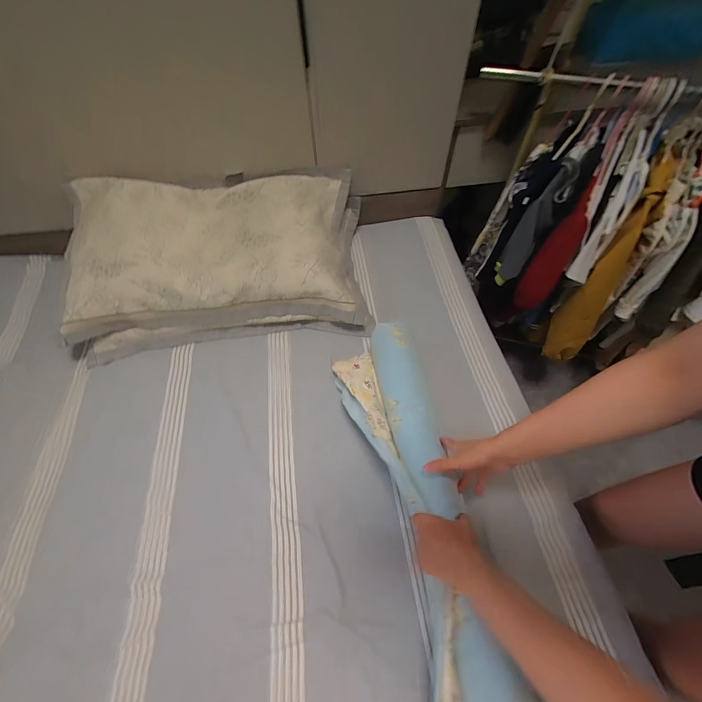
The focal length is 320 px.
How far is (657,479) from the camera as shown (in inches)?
20.68

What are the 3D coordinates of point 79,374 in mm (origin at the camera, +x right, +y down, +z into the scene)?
(-632, 55, 749)

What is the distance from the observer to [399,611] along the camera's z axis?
1.690ft

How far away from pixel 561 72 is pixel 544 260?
1.216ft

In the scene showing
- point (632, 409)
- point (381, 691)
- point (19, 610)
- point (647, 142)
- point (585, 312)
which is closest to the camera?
point (632, 409)

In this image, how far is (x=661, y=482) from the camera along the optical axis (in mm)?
514

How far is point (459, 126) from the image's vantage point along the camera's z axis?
0.775 metres

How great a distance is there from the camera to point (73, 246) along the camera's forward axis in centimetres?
74.2

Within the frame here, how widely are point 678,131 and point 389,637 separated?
43.35 inches

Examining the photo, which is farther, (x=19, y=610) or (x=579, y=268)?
(x=579, y=268)

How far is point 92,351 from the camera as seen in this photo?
0.754 meters

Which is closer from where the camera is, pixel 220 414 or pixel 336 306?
pixel 220 414

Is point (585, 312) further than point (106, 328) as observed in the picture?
Yes

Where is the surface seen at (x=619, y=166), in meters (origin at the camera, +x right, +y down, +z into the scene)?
(0.577, -0.398, 0.691)

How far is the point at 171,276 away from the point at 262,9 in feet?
1.727

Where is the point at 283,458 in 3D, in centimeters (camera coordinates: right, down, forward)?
(-14.0, 22.4, 66.9)

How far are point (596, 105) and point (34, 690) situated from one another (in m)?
1.413

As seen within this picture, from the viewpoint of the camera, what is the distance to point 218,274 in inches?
27.79

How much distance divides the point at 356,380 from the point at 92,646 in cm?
60.7

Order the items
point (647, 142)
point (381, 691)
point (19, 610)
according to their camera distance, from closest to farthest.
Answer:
point (381, 691)
point (19, 610)
point (647, 142)

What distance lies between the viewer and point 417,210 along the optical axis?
968 millimetres

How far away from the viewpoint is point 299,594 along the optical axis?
54.0 centimetres

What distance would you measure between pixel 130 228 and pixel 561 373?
1.360 metres
